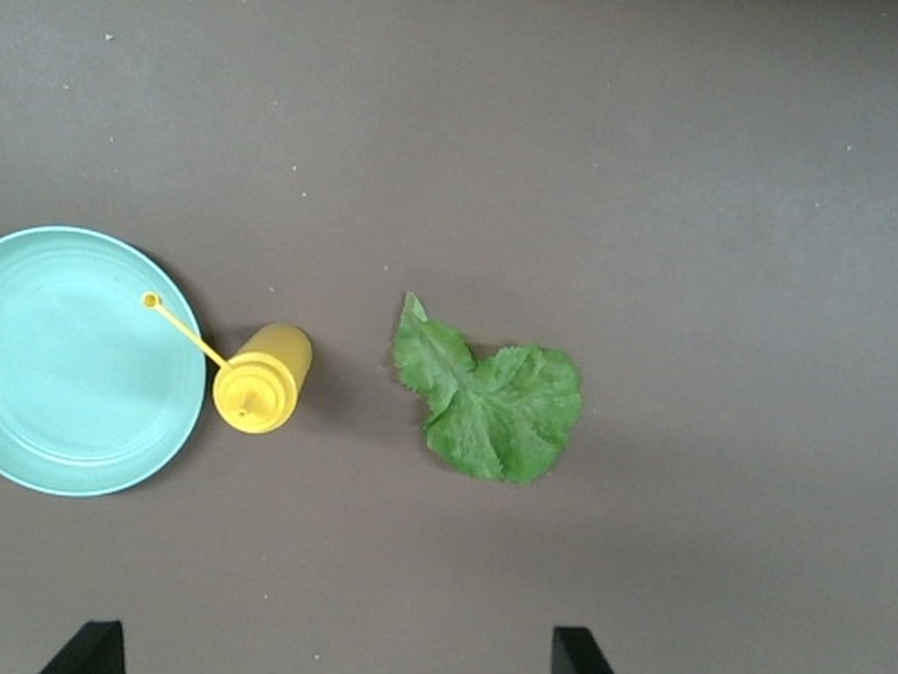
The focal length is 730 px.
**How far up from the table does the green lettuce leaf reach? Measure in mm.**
19 mm.

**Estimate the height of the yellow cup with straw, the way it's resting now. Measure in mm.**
170 mm.

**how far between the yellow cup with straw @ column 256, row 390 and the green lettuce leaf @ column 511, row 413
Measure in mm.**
227 mm.

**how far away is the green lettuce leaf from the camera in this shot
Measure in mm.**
558 mm.

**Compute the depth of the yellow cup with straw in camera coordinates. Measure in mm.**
404 mm.

